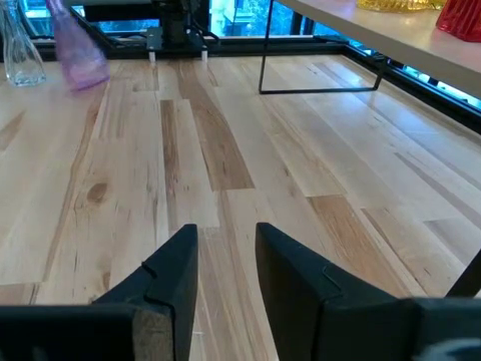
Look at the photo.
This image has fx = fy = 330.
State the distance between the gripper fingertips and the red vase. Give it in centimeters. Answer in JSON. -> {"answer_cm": 23.5}
